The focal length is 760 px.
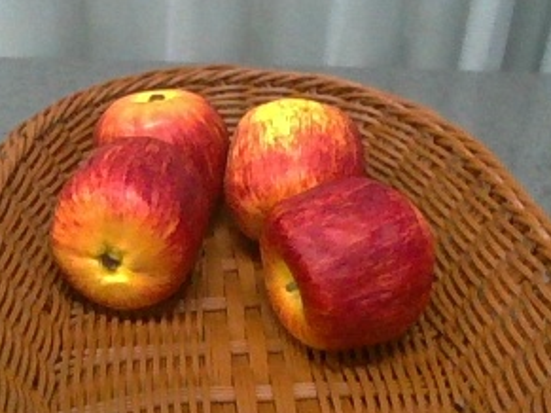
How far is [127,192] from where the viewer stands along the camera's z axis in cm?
30.4

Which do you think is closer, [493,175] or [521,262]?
[521,262]

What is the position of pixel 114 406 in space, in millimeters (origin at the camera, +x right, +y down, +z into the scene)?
(-61, 76, 282)

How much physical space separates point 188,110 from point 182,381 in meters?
0.138

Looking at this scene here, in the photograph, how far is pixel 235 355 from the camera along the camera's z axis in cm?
32.1

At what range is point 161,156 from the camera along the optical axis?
326 millimetres

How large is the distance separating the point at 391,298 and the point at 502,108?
37.0 cm

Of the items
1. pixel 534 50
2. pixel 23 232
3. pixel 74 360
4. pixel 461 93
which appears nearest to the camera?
pixel 74 360

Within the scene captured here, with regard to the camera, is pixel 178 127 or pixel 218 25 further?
pixel 218 25

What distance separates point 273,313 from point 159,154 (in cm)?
8.9

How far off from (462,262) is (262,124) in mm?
110

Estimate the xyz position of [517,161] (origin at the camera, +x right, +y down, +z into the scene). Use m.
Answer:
(0.163, -0.030, 0.537)

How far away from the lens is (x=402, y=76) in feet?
2.213

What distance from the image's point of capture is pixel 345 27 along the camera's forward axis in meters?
0.677

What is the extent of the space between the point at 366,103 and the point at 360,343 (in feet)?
0.561

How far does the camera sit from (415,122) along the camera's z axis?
412 millimetres

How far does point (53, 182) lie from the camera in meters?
0.372

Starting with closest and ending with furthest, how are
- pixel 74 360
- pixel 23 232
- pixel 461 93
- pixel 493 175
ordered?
pixel 74 360
pixel 23 232
pixel 493 175
pixel 461 93

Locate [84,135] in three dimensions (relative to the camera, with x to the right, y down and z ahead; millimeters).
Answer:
(-104, -39, 402)

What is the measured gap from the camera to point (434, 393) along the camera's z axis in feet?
1.008

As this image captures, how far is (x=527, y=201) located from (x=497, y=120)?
0.913ft

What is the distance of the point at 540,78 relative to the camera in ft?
2.260
